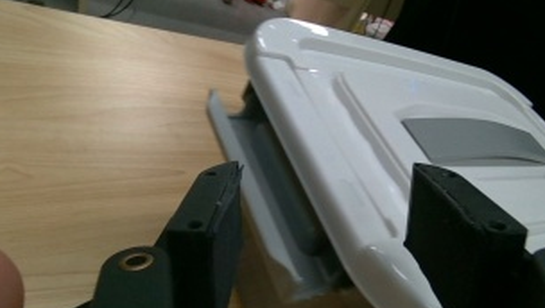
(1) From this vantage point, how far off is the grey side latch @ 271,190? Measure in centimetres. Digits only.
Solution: 18.3
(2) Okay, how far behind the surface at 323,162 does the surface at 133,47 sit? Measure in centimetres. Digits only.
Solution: 19.9
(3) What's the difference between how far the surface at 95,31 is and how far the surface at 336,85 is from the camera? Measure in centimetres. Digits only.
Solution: 14.2
